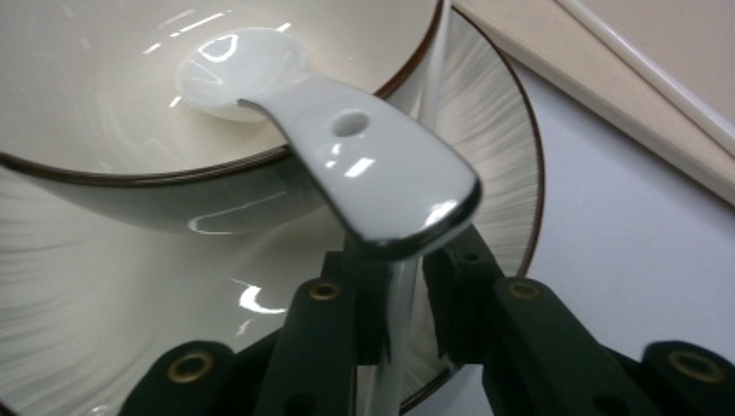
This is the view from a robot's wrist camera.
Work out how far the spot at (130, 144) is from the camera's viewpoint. 11.6 centimeters from the camera.
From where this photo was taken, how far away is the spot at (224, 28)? It's roughly 13.3 centimeters from the lens.
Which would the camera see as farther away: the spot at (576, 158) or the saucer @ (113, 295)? Probably the spot at (576, 158).
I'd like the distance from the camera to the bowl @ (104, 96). About 11.4 centimeters from the camera.
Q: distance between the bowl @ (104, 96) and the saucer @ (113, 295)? I'd say 6.3 centimeters.
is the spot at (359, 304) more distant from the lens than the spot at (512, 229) no
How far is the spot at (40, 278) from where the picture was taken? It's about 11.6 centimeters away.
